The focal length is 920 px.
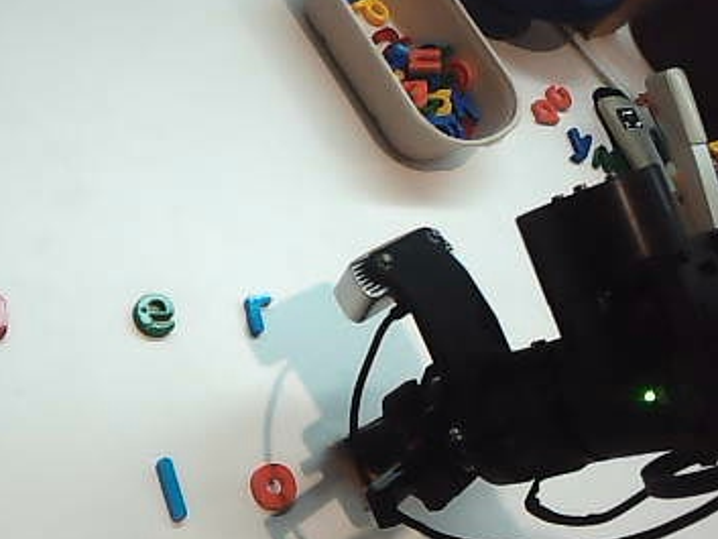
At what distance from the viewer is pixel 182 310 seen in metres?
0.506

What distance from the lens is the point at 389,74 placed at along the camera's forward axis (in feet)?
2.028

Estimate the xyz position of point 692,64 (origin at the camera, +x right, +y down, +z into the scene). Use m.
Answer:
(0.308, -0.190, 0.891)

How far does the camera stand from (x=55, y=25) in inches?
21.69

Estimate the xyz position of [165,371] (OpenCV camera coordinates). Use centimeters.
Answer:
(-10.2, 5.4, 48.3)

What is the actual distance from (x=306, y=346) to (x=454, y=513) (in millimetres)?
129

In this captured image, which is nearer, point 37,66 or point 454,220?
point 37,66

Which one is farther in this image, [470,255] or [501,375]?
[470,255]

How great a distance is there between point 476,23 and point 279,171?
0.265 m

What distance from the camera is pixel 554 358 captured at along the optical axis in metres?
0.400

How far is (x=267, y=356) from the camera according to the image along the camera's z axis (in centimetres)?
52.1

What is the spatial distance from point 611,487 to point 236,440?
0.876 feet

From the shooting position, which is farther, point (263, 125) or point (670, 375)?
point (263, 125)

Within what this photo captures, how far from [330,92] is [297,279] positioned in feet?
0.528

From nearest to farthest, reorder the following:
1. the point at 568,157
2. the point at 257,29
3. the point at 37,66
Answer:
the point at 37,66
the point at 257,29
the point at 568,157

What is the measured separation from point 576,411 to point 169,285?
0.234 m

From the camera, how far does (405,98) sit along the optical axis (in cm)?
61.6

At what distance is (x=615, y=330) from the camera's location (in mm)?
375

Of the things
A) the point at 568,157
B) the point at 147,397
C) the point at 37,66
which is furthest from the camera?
the point at 568,157

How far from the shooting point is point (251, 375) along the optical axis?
50.9 centimetres

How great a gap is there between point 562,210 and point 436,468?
0.436ft

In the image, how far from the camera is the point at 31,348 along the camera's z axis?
450 millimetres

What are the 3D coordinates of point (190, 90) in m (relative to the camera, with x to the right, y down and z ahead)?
(-0.107, -0.114, 0.583)
